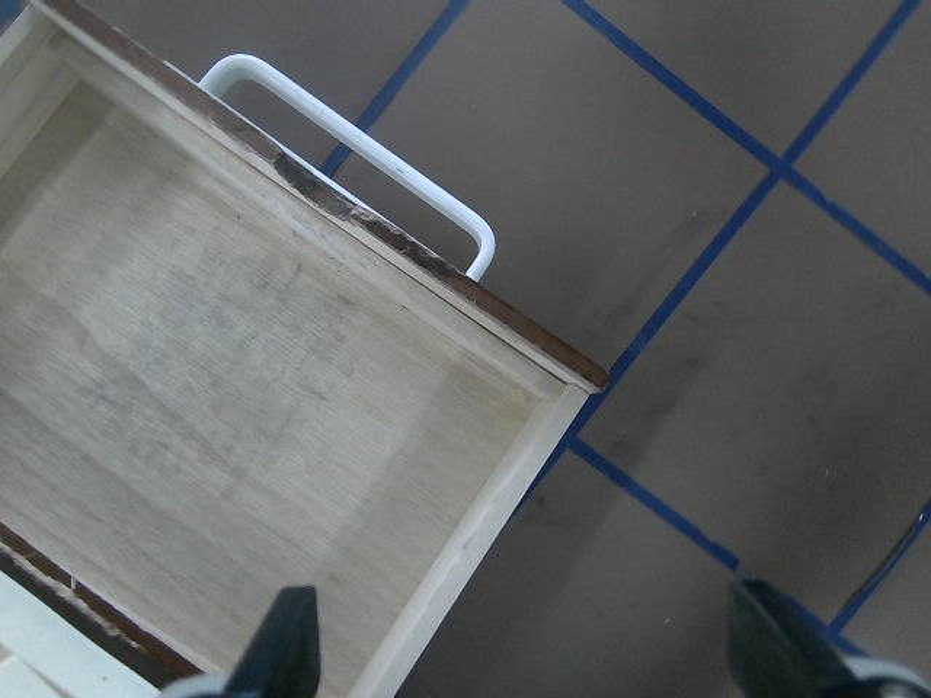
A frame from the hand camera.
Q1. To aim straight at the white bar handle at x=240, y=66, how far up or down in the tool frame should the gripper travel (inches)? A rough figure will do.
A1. 7 in up

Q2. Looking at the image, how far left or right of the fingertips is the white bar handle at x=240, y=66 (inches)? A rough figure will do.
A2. 5 in left

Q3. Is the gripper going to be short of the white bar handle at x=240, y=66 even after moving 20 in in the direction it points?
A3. no

